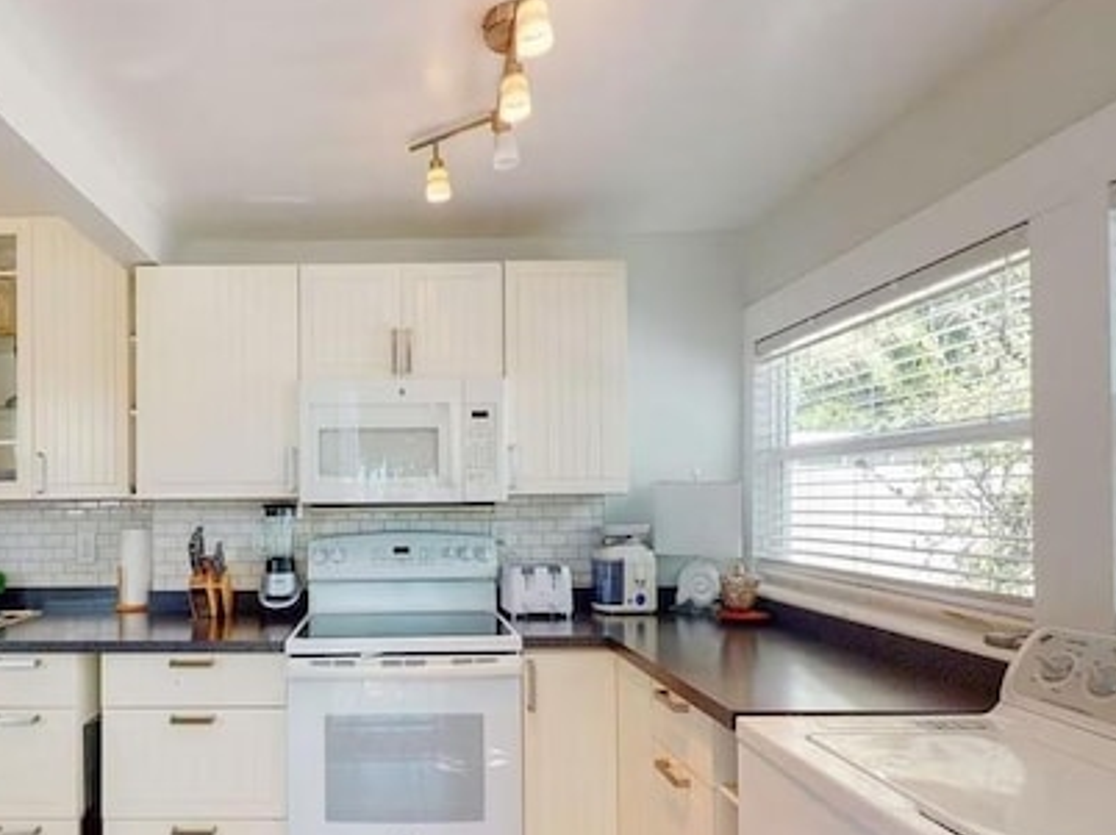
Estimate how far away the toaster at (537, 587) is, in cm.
264.1
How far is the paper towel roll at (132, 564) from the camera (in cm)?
278.9
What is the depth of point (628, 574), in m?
2.688
